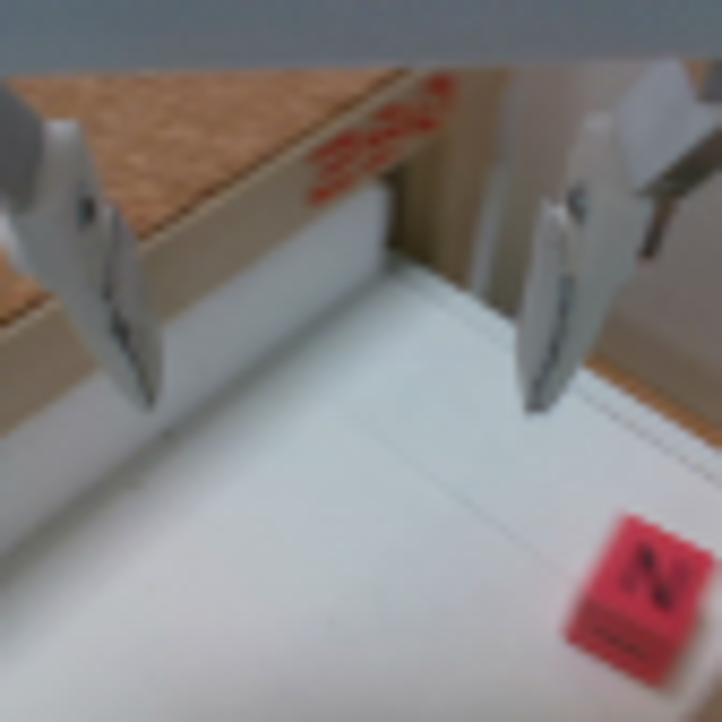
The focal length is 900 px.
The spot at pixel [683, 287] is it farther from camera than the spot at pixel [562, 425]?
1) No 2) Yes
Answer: 2)
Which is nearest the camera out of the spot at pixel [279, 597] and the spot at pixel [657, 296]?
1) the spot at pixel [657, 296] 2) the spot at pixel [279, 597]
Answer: 2)
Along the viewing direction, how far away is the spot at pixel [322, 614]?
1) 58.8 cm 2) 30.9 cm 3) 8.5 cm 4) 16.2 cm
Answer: 2)
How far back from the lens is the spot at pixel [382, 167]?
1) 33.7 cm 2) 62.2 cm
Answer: 1)
